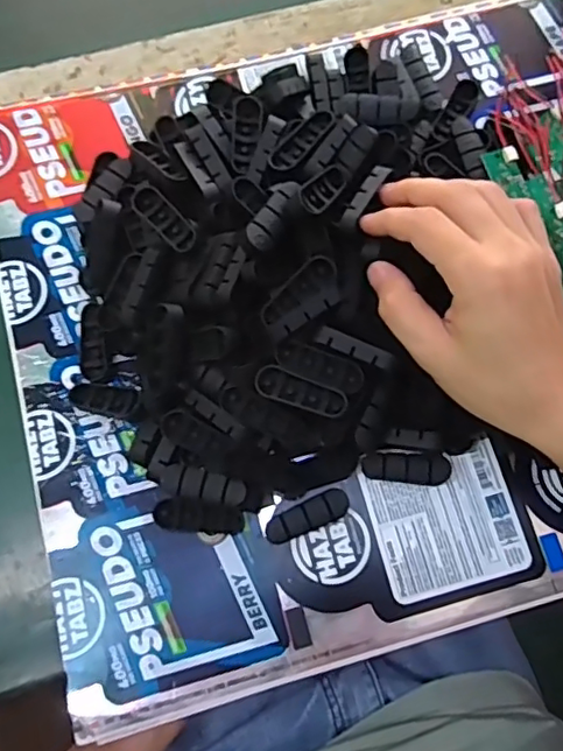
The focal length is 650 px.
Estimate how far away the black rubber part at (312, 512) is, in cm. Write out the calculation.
Edge pixels: (265, 535), (347, 497)
True size ~ 4.9 cm
Size in the image = sqrt((347 - 265)**2 + (535 - 497)**2) = 90 px
Depth = focal length * true size / size in the image = 650 * 4.9 / 90 = 35.4 cm
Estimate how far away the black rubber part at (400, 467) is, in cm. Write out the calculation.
Edge pixels: (361, 468), (451, 470)
True size ~ 5.0 cm
Size in the image = sqrt((451 - 361)**2 + (470 - 468)**2) = 90 px
Depth = focal length * true size / size in the image = 650 * 5.0 / 90 = 36.1 cm
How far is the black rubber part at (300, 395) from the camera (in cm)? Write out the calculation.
Edge pixels: (255, 375), (344, 413)
True size ~ 5.0 cm
Size in the image = sqrt((344 - 255)**2 + (413 - 375)**2) = 97 px
Depth = focal length * true size / size in the image = 650 * 5.0 / 97 = 33.5 cm
